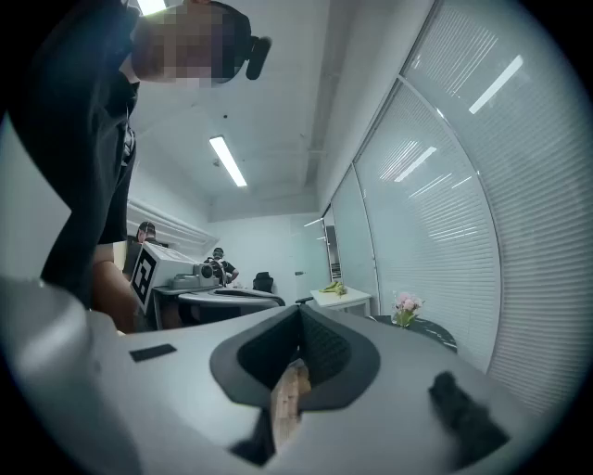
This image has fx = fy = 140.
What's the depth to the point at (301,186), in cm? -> 390.7 cm
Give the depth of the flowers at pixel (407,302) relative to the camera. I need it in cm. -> 50.5 cm
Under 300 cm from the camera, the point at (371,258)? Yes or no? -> yes
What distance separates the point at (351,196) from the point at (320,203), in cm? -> 180.4 cm
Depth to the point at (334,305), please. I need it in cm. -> 141.5 cm
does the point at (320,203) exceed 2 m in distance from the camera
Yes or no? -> yes
